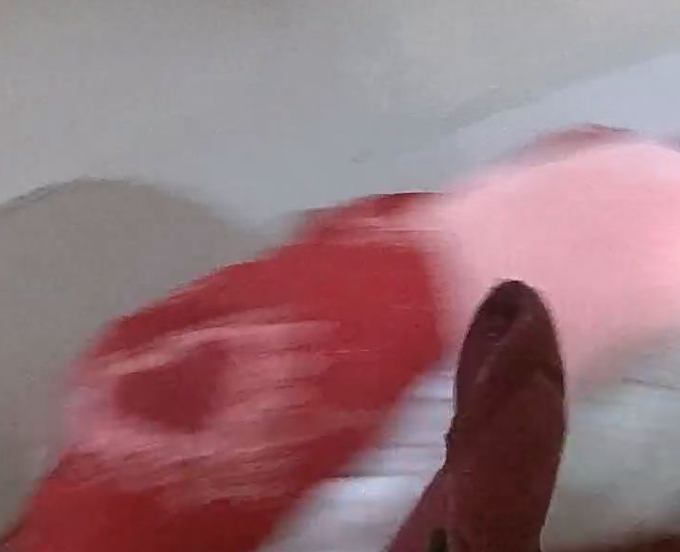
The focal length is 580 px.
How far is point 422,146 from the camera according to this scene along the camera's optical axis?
2237mm

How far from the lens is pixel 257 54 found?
2216mm

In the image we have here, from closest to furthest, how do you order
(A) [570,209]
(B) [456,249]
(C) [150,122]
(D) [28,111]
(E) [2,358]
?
1. (A) [570,209]
2. (B) [456,249]
3. (E) [2,358]
4. (D) [28,111]
5. (C) [150,122]

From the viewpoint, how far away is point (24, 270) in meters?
1.484

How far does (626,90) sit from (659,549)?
71.39 inches

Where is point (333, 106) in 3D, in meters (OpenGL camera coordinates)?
(-0.051, 0.706, -2.366)

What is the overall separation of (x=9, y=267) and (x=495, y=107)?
5.499ft

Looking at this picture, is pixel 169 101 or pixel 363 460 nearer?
pixel 363 460

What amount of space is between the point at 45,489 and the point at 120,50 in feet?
5.481

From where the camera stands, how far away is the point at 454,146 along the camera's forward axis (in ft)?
7.110

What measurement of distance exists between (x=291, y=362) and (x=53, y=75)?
5.097ft

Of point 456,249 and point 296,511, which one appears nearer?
point 296,511

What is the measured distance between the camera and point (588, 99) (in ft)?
5.966

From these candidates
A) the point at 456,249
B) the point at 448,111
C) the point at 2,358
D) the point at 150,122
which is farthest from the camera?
the point at 448,111

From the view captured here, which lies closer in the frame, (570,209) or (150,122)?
(570,209)

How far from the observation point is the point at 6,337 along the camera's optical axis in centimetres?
140.2

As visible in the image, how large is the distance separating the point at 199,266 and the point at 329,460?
1.366 meters

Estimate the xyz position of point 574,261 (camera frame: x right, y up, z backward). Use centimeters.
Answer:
(22.7, 1.9, -53.8)

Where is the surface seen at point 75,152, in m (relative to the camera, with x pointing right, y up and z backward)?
(-0.851, 0.420, -1.697)

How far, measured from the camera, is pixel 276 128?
2242 millimetres

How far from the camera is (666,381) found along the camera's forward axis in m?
0.458

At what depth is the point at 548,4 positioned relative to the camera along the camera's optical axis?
175.6 centimetres

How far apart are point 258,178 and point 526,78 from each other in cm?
101.8
